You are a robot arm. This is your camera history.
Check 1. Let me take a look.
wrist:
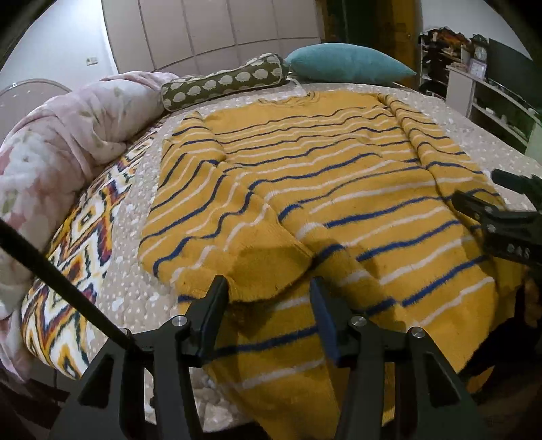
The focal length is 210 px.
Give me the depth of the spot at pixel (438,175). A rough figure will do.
16 centimetres
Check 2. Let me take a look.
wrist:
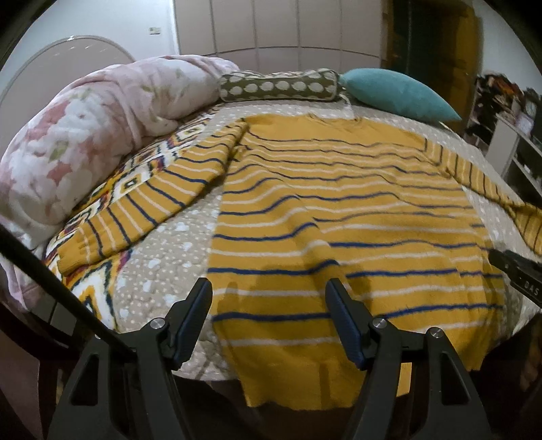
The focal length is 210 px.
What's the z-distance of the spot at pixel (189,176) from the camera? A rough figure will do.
29 centimetres
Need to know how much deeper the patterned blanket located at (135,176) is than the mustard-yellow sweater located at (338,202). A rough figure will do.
10 centimetres
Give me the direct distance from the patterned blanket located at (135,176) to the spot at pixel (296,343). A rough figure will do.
40 centimetres
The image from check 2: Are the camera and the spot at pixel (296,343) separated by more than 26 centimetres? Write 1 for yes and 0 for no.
0
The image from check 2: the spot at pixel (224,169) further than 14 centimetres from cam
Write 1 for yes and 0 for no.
1
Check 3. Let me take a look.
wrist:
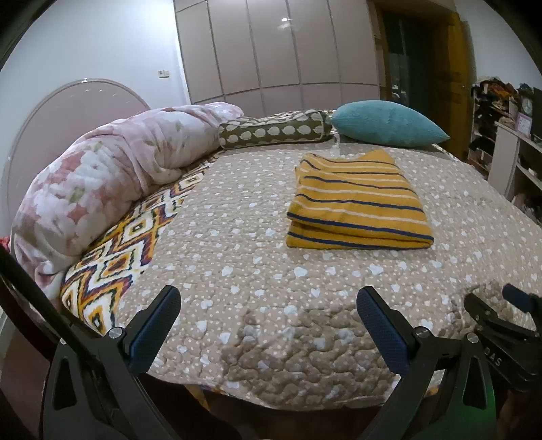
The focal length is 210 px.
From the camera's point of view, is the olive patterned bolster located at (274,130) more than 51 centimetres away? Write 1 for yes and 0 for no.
1
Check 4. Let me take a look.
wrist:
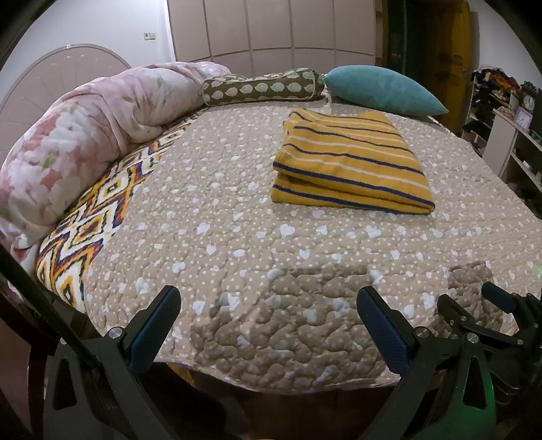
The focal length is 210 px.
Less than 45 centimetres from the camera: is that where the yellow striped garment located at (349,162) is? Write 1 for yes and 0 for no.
1
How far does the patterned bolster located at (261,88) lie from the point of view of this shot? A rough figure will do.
57 centimetres
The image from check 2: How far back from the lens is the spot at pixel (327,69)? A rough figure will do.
50 centimetres
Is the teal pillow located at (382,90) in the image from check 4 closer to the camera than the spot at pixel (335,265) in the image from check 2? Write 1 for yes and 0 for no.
0
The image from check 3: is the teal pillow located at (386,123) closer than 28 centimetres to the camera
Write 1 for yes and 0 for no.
0
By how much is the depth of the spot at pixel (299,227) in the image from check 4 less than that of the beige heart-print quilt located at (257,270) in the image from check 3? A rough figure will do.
4 centimetres
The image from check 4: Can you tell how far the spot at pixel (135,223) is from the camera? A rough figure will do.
24 centimetres
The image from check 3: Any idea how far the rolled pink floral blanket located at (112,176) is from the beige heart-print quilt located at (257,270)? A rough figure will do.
45 centimetres
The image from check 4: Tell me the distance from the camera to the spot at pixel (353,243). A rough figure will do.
20 centimetres
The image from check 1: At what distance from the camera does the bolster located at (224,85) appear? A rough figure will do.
51 centimetres
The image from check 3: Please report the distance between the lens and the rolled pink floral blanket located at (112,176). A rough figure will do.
41 centimetres
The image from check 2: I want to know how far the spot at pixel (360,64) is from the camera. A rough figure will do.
151 centimetres
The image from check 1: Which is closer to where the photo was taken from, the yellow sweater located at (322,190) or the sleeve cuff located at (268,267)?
The sleeve cuff
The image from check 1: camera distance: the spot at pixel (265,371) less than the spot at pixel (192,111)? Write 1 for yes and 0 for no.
1
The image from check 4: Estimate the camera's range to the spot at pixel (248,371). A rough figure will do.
14 centimetres
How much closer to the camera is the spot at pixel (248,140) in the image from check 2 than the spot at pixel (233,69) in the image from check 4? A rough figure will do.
138 centimetres
